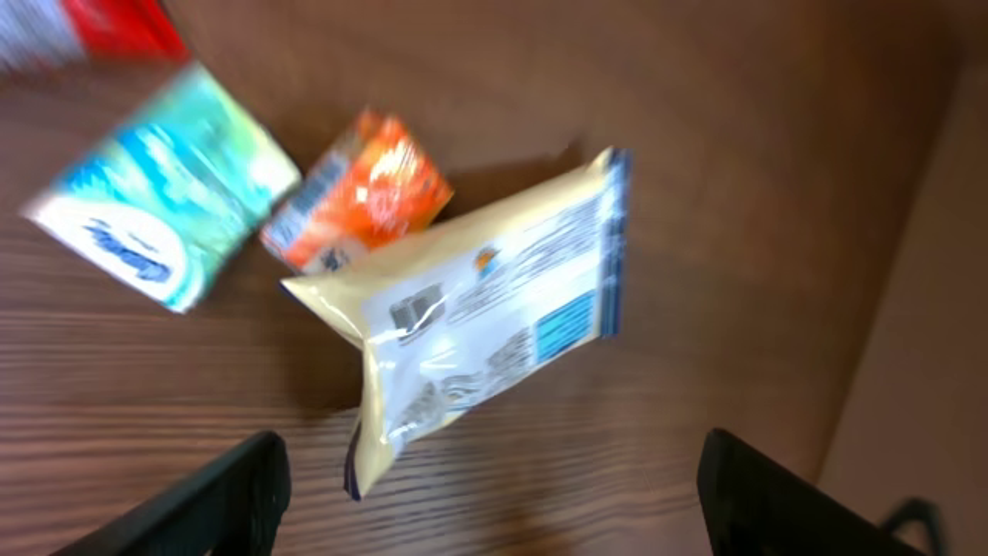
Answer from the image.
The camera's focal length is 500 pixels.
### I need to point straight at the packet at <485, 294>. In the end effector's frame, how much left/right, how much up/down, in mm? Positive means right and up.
[-4, -44]

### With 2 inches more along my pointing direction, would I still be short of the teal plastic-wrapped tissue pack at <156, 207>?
yes

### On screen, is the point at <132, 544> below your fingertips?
yes

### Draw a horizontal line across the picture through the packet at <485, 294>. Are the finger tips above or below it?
below

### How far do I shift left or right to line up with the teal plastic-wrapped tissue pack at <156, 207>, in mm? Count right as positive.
-116

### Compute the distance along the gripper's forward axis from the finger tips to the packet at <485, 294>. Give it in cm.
15.0

